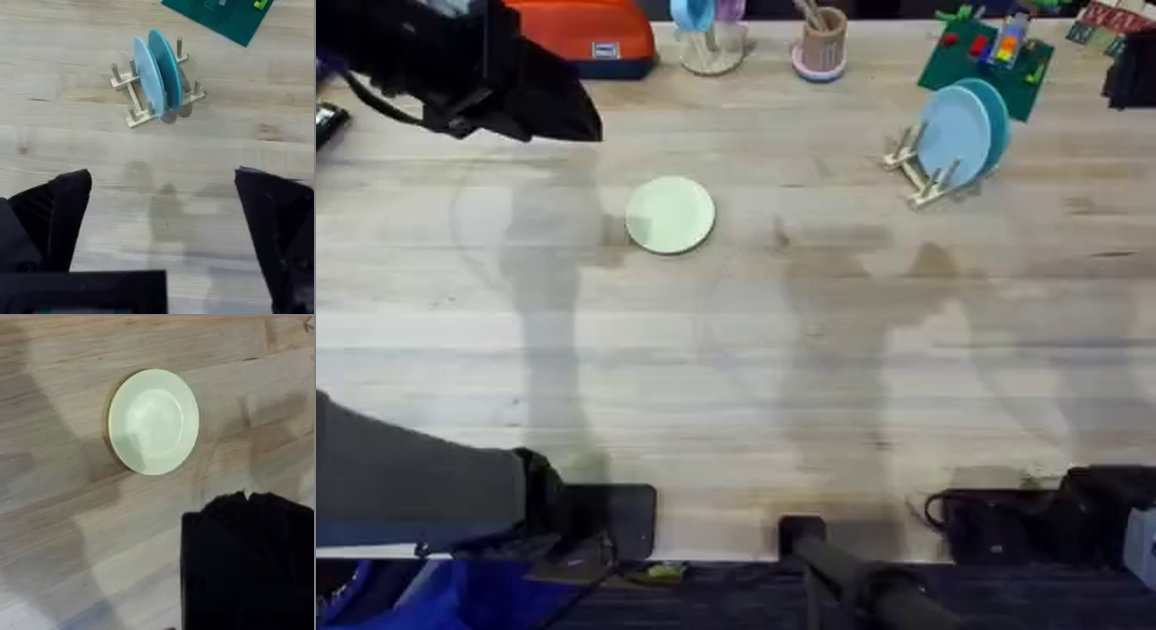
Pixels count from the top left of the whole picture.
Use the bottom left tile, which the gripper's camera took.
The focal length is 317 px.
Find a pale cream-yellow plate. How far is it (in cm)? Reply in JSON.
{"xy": [153, 421], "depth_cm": 35.1}
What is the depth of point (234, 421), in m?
0.42
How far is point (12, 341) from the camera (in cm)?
26.4
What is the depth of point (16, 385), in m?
0.27
